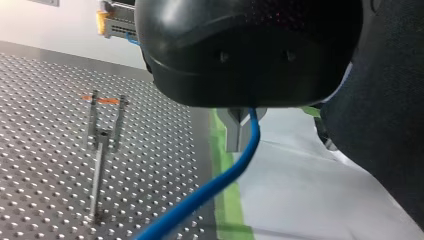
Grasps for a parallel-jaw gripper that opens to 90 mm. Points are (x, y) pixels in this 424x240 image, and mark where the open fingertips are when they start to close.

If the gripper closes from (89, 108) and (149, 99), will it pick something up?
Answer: No

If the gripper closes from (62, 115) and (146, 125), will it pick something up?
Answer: Yes

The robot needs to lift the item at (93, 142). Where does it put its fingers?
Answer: [[68, 130], [138, 117]]

